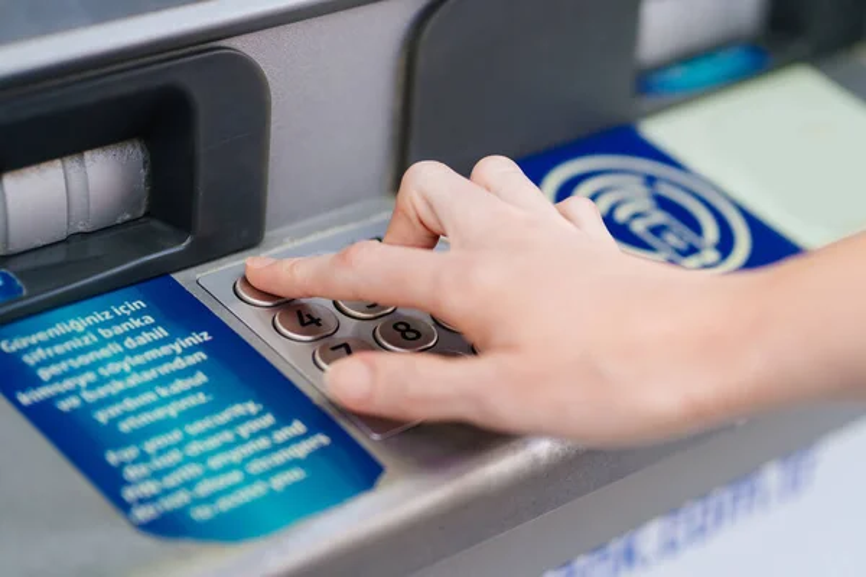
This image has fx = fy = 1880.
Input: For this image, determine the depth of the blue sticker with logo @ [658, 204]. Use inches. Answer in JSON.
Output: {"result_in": 27.8}
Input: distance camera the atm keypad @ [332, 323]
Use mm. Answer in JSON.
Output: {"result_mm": 617}
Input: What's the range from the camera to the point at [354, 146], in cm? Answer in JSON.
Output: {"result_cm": 67.2}
